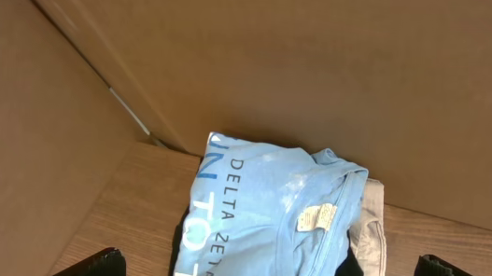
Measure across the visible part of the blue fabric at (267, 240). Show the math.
True size ≈ 18.0 cm
Opposite edges: (186, 221), (344, 259)
Apparent size = √((344 − 186)² + (259 − 221)²) = 163 px
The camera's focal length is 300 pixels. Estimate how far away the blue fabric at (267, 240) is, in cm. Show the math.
Distance from the camera = focal length × true size / apparent size = 300 × 18.0 / 163 = 33.1 cm
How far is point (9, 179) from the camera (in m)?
0.384
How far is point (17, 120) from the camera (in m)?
0.373
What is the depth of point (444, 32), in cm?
20.6
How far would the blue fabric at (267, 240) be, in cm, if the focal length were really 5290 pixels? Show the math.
Distance from the camera = focal length × true size / apparent size = 5290 × 18.0 / 163 = 584.2 cm
